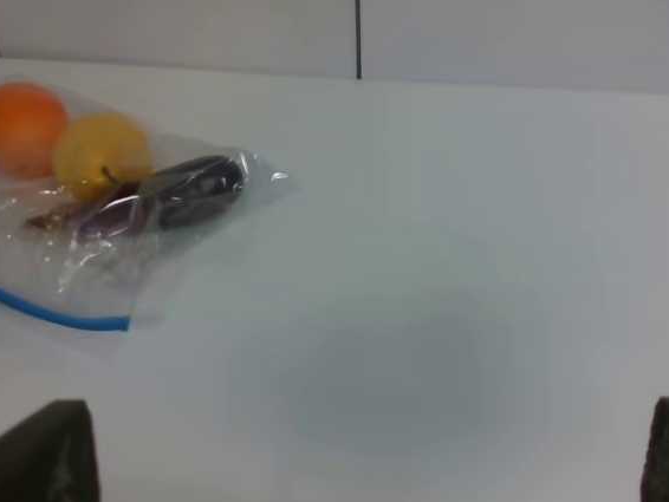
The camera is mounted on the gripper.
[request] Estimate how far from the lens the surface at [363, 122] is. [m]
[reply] roughly 0.628 metres
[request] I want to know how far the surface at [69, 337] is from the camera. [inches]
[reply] roughly 19.4 inches
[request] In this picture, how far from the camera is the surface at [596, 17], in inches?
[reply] roughly 22.5 inches
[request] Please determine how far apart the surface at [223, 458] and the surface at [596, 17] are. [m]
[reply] roughly 0.438 metres
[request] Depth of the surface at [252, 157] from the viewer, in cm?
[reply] roughly 59.1 centimetres
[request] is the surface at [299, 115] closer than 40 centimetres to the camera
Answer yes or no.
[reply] no
